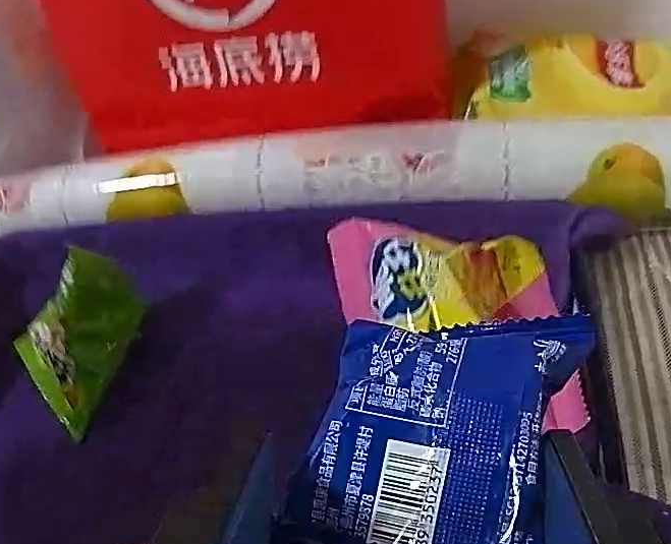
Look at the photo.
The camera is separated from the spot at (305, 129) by 35.5 centimetres.
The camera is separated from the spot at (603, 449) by 20.6 centimetres.
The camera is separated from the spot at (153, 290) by 33.4 centimetres.
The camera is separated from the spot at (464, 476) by 10.4 centimetres.
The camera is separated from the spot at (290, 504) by 10.9 centimetres.
